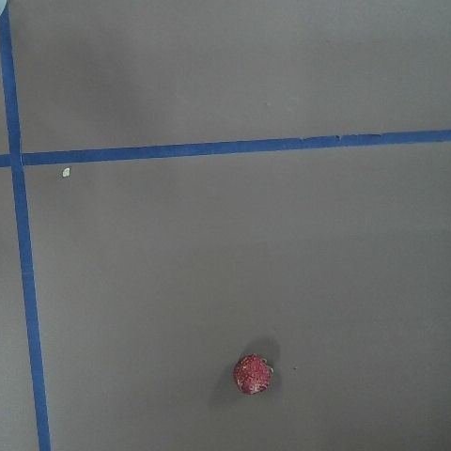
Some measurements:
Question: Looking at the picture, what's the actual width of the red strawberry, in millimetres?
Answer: 31

